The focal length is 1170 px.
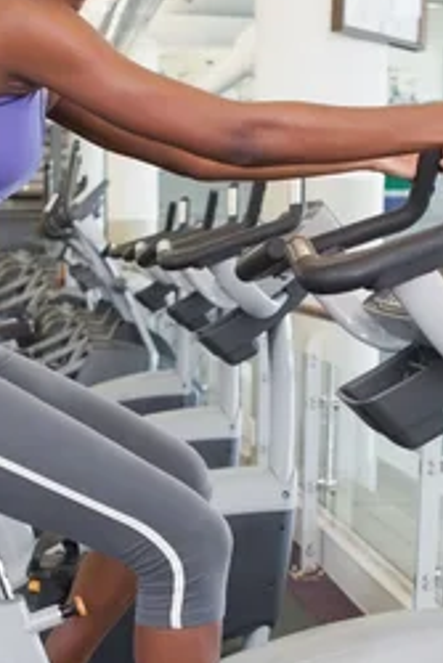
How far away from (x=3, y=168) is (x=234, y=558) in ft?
4.65

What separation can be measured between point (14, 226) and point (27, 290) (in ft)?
10.8

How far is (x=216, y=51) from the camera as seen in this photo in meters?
15.4

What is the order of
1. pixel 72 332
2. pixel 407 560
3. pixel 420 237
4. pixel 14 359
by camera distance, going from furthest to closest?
pixel 72 332 > pixel 407 560 > pixel 14 359 > pixel 420 237

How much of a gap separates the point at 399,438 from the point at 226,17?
11.1 meters

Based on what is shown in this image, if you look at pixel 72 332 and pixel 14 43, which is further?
pixel 72 332

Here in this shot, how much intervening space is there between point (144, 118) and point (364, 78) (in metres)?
3.92

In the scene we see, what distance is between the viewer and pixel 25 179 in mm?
1574

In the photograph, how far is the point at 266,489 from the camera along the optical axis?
271 centimetres

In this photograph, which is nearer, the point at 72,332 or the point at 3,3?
the point at 3,3

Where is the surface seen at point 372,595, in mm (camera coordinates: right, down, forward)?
(462, 805, 3510)

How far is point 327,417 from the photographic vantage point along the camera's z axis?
4.03 m

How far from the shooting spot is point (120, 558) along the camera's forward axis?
154cm

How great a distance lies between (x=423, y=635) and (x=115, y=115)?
841 millimetres

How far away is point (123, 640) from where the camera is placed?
8.86 feet

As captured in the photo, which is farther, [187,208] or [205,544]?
[187,208]

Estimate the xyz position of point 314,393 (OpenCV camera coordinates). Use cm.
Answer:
(32, 22, 399)

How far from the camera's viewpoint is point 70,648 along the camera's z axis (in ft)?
6.78

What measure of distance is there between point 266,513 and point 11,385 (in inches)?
50.0

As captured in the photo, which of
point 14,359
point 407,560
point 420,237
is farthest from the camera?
point 407,560

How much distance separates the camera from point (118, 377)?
4.43m

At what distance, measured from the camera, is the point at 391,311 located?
4.96 ft

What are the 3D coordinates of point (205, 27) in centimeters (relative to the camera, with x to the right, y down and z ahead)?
(-18, -335, 1343)
